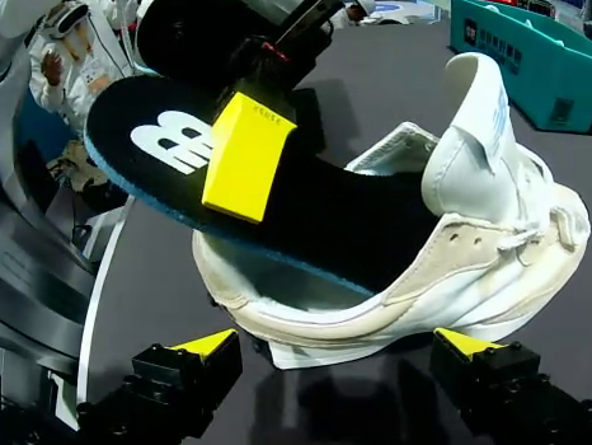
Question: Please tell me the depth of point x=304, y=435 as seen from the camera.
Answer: About 146 mm.

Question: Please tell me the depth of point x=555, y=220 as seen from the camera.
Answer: About 110 mm.

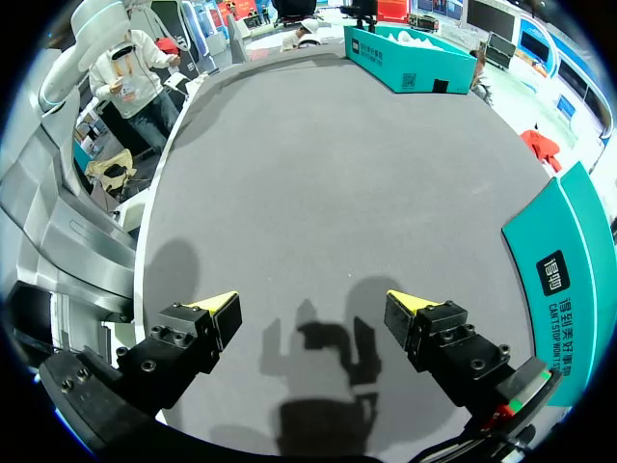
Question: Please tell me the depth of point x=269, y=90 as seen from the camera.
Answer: About 494 mm.

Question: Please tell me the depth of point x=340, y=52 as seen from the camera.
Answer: About 623 mm.

